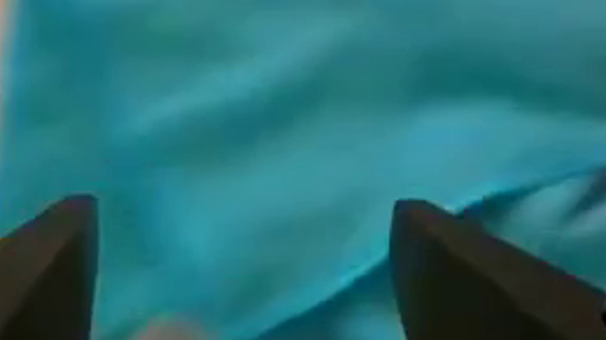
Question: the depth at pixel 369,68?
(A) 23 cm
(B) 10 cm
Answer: (A) 23 cm

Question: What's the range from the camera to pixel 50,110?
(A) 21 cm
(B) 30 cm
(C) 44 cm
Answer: (A) 21 cm

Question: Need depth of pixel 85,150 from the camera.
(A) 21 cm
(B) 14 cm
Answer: (A) 21 cm

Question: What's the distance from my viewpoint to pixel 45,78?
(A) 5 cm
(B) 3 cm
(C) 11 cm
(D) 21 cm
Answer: (D) 21 cm

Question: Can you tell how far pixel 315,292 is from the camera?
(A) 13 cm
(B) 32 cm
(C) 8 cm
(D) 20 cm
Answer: (D) 20 cm

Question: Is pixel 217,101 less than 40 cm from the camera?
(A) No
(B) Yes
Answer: (B) Yes

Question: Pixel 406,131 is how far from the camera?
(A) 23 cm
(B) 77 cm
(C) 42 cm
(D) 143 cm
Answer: (A) 23 cm

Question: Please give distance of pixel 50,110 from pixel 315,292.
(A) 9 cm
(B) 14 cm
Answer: (A) 9 cm

